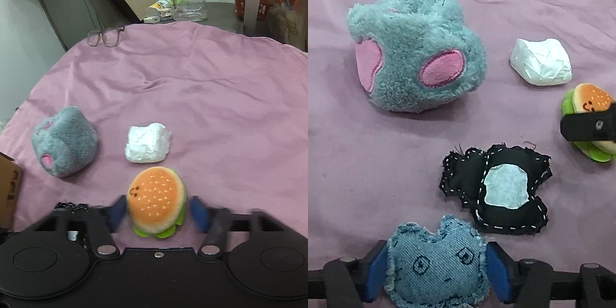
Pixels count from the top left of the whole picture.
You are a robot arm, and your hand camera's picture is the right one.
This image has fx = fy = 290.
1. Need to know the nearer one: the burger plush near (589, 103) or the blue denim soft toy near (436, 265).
blue denim soft toy
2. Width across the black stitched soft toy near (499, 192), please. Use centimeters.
5.7
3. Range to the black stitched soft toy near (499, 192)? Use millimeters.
160
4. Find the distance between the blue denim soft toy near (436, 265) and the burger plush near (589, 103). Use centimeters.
14.9
